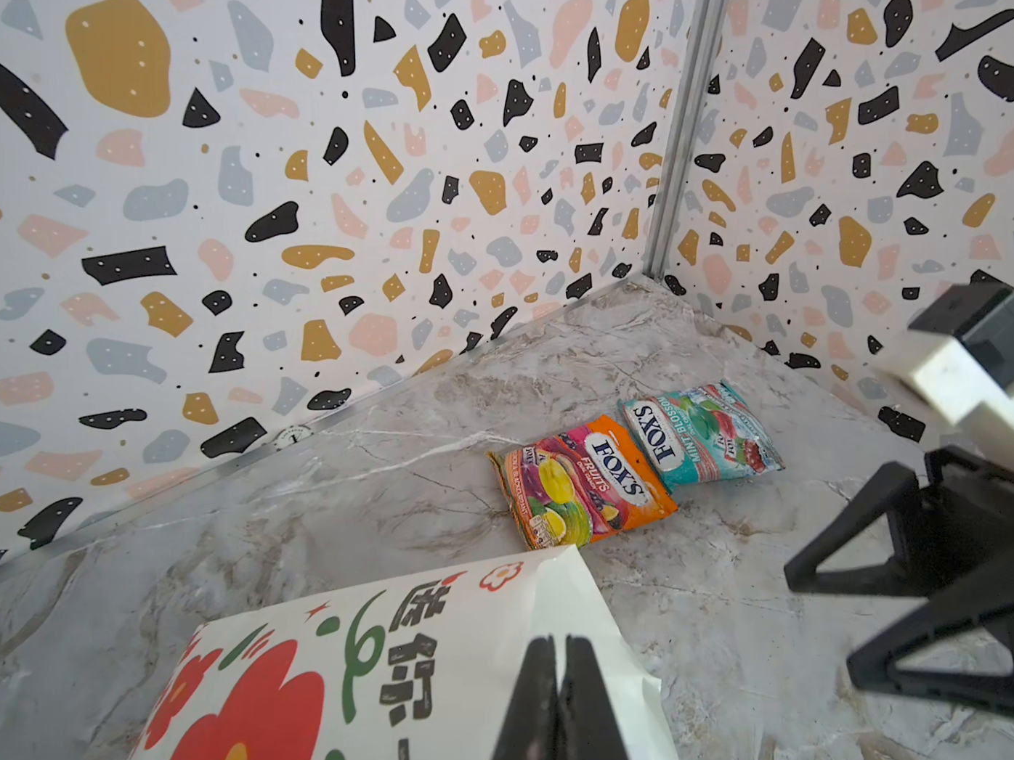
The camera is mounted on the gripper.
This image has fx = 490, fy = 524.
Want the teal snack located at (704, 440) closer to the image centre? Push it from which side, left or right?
Right.

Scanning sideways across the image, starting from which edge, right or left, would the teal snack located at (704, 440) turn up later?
Left.

